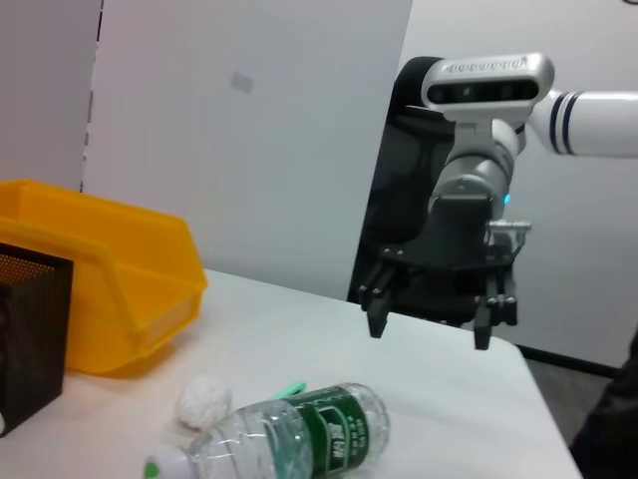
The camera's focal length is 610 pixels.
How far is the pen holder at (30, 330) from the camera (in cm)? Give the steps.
Actual span ≈ 11.7 cm
Edges: (36, 252), (36, 412)
Span in pixels = 412 − 252 = 160 px
Distance = focal length × actual span / span in pixels = 610 × 11.7 / 160 = 44.6 cm
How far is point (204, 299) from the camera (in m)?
0.730
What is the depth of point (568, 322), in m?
2.784
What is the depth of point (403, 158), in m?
2.301
